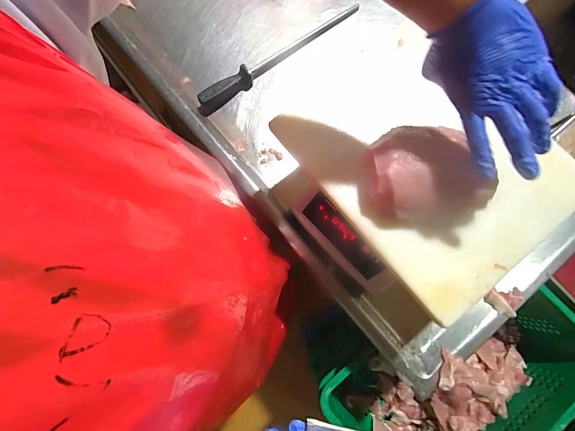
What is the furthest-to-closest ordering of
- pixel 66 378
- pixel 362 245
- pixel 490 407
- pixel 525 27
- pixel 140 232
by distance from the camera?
pixel 490 407, pixel 362 245, pixel 525 27, pixel 140 232, pixel 66 378

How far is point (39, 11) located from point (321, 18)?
0.64 metres

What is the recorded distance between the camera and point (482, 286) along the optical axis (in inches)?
15.51

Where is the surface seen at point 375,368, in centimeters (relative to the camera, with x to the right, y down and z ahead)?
(24.0, 41.8, 83.4)

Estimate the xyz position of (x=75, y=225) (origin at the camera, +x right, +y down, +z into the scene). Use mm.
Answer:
(-112, 5, 161)

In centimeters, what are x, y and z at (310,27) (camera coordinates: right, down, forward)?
(5.1, -42.4, 68.5)

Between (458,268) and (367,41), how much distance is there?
551 mm

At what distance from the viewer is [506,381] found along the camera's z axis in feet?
2.30

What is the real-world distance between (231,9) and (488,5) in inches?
24.22

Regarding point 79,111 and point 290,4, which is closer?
point 79,111

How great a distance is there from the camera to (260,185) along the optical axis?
0.61 metres

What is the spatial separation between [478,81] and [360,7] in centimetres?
51.5

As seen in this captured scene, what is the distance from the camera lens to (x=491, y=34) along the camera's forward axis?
0.27m

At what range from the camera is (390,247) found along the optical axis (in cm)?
40.6

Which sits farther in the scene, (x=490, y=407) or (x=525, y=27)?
(x=490, y=407)

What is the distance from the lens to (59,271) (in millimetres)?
148

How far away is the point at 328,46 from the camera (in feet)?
2.26

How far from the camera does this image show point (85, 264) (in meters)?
0.16

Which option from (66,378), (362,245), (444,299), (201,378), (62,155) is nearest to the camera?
(66,378)

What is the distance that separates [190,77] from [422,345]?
2.332 ft

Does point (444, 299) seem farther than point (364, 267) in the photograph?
No

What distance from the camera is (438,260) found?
15.71 inches

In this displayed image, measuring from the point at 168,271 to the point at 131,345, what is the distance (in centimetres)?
5.1
